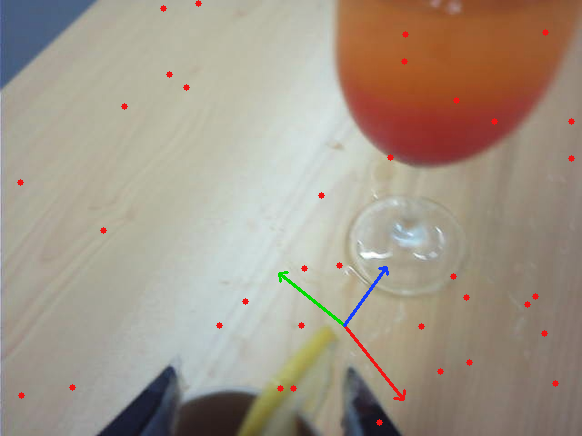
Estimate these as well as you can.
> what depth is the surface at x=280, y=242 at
28.3 cm
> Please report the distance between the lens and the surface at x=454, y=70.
11.3 cm
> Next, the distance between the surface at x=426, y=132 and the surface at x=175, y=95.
30.5 cm
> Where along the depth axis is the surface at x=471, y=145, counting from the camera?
13.7 cm
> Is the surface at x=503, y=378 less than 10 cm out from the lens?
No
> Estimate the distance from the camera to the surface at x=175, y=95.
38.2 cm
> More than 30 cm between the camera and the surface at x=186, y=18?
Yes
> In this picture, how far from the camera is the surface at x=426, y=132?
13.3 cm
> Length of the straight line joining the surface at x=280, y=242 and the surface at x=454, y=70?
18.8 cm
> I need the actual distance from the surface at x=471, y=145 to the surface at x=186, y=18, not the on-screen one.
40.8 cm
